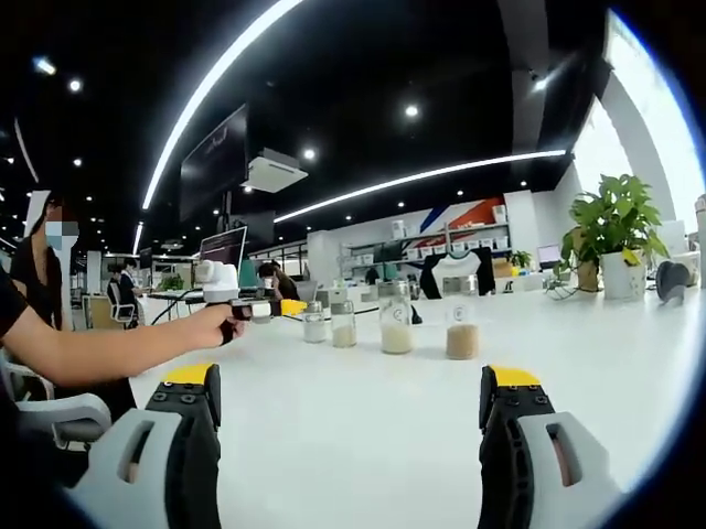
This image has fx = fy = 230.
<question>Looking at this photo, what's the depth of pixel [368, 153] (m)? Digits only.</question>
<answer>3.56</answer>
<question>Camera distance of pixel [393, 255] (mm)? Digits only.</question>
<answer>3985</answer>
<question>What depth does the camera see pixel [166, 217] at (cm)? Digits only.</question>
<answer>430</answer>
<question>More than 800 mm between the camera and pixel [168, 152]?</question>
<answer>yep</answer>
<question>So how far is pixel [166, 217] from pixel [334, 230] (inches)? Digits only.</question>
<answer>179</answer>
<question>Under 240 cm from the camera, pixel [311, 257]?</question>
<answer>nope</answer>
